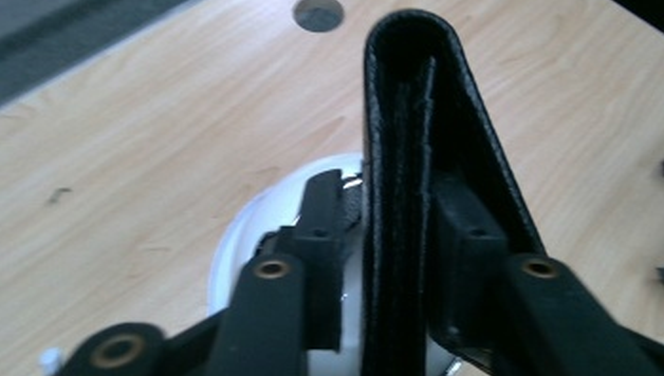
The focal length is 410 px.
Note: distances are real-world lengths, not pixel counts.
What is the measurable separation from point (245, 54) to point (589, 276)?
33.2 cm

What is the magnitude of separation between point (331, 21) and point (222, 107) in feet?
0.441

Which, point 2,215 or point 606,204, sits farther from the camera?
point 606,204

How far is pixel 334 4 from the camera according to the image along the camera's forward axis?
0.397 metres

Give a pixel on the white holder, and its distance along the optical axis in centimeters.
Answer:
[251, 228], 19.7 centimeters

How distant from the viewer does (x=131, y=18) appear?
1.182 m

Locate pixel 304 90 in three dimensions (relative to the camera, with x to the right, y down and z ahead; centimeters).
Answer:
(-2.4, -8.4, 35.5)

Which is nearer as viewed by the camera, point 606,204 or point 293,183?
point 293,183

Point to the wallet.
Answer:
[412,124]

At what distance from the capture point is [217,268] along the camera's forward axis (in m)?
0.282

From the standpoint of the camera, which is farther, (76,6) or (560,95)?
(76,6)

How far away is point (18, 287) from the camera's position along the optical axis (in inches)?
11.12

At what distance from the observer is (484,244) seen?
0.075 m

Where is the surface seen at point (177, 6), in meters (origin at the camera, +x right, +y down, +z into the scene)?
(-0.456, -0.535, 1.208)

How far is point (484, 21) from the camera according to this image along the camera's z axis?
39.6cm

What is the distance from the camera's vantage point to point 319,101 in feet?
1.152

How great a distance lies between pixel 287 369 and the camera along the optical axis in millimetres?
54

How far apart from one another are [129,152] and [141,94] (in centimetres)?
5.6

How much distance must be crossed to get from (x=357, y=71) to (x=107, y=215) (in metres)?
0.233
